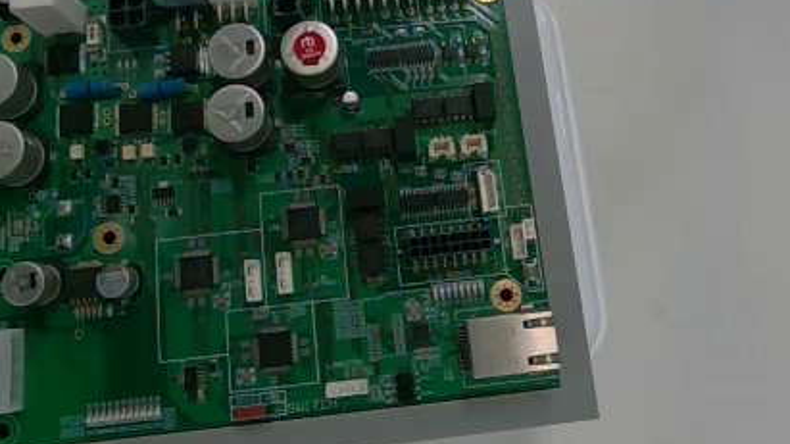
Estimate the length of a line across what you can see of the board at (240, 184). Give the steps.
Physical size ≈ 12.9 cm
Edges: (221, 6), (267, 420)
Size in the image = √((267 − 221)² + (420 − 6)²) = 417 px
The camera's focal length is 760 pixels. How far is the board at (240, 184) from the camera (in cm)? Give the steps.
Distance = focal length × physical size / size in the image = 760 × 12.9 / 417 = 23.5 cm
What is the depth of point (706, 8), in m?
0.404
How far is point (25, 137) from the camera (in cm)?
23.0
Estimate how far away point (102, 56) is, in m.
0.248
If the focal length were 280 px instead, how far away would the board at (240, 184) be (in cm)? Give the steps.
Distance = focal length × physical size / size in the image = 280 × 12.9 / 417 = 8.7 cm
